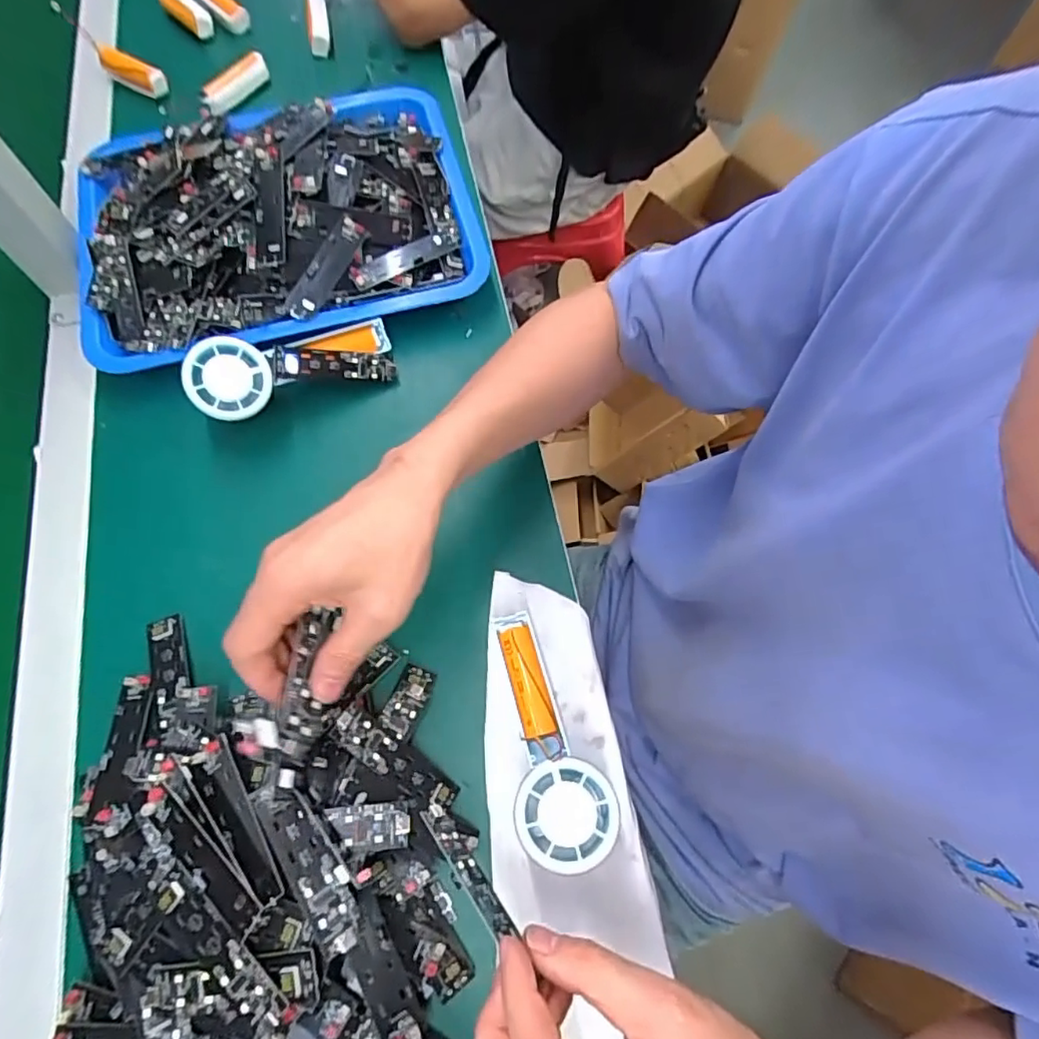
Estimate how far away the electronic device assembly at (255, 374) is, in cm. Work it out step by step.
Edges: (182, 388), (396, 365)
Real span: about 16.2 cm
Apparent span = sqrt((396 - 182)^2 + (388 - 365)^2) = 215 px
Focal length: about 600 px
Depth = focal length * real span / apparent span = 600 * 16.2 / 215 = 45.2 cm
